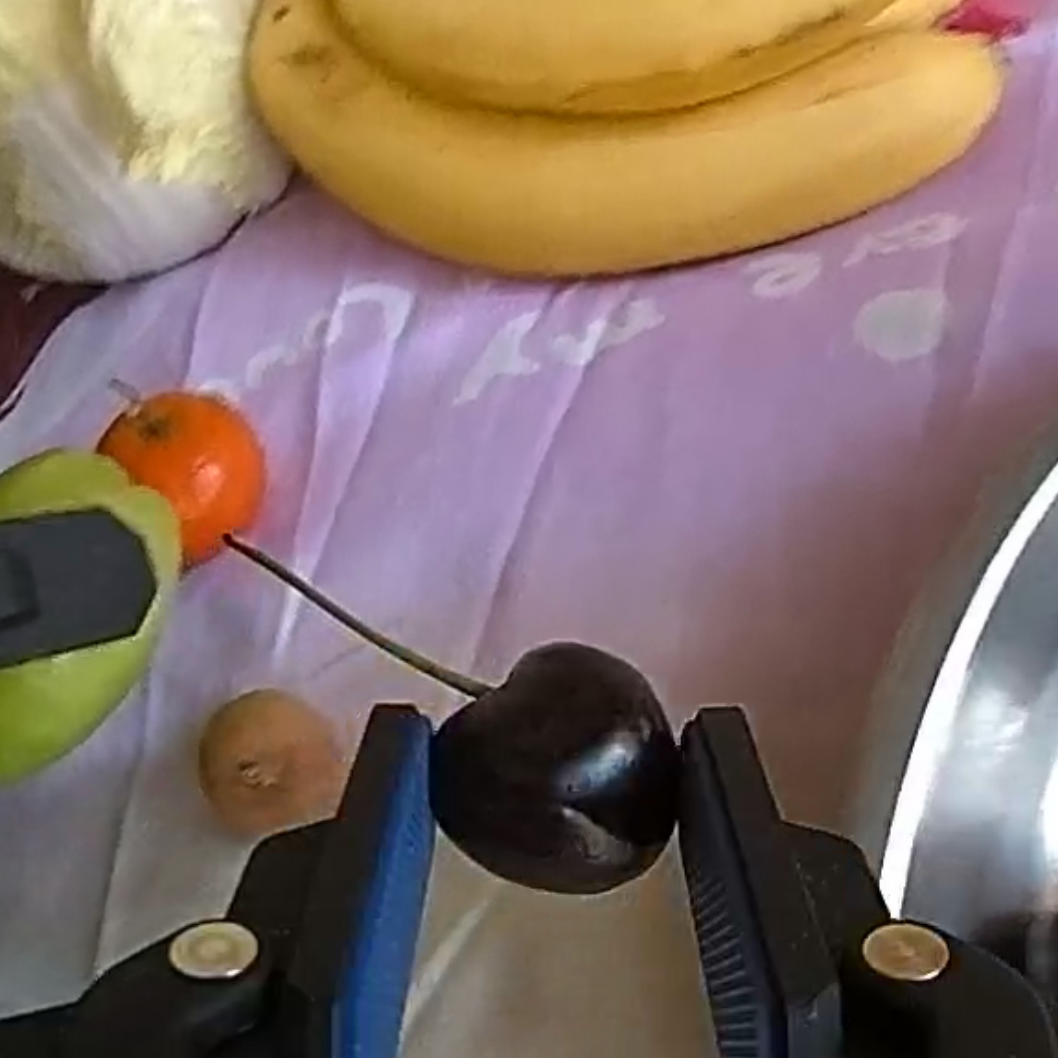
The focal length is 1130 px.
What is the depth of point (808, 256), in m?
0.233
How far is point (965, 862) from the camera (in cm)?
13.6
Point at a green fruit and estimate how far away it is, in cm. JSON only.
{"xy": [17, 716], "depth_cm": 14.9}
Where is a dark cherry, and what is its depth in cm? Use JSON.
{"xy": [558, 766], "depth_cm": 11.3}
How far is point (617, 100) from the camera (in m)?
0.222
